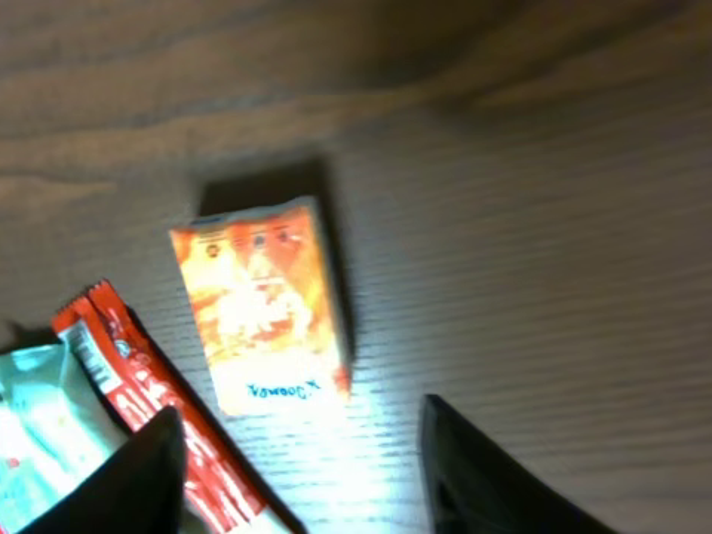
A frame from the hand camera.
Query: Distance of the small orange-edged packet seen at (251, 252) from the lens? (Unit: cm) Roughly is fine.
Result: approx. 16 centimetres
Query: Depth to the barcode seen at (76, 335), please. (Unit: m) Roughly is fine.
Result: approx. 0.21 metres
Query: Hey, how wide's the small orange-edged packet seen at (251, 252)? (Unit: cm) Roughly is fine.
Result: approx. 5 centimetres
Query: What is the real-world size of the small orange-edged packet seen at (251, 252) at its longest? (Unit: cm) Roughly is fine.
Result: approx. 7 centimetres
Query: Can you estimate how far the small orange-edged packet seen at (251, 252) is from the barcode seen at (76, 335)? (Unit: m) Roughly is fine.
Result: approx. 0.10 metres
